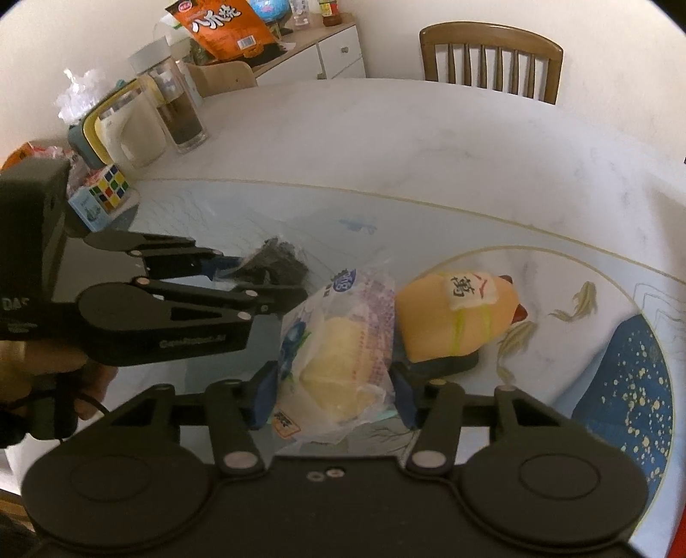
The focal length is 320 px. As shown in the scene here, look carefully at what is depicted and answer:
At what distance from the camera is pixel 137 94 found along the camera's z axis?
38.1 cm

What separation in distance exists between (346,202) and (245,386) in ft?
0.734

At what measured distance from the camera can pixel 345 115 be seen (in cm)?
39.1

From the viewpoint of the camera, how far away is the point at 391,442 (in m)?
0.167

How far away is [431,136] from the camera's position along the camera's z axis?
327 millimetres

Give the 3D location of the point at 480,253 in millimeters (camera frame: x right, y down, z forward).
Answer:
(111, -30, 227)

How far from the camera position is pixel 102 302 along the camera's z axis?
11.8cm

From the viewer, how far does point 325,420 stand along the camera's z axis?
118mm

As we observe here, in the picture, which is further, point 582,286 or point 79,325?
point 582,286

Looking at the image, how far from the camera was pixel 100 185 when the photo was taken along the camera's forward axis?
37.3cm

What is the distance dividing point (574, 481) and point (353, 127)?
41.0 centimetres

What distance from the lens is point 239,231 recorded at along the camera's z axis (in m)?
0.296

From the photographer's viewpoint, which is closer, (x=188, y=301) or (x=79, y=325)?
(x=79, y=325)

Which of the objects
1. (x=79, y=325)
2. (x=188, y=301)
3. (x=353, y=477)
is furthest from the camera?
(x=188, y=301)

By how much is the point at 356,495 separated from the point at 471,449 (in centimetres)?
13.7

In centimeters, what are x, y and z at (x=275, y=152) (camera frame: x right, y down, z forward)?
(-7.8, -17.5, 36.9)

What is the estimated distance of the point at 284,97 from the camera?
1.578 ft

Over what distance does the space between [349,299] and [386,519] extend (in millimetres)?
103

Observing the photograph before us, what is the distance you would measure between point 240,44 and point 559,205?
0.702 metres

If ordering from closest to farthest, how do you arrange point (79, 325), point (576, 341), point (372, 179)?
point (79, 325) < point (576, 341) < point (372, 179)

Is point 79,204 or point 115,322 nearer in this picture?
point 115,322

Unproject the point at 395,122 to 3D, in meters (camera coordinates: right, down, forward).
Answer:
(0.075, -0.216, 0.359)

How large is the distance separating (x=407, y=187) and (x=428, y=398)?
9.14 inches
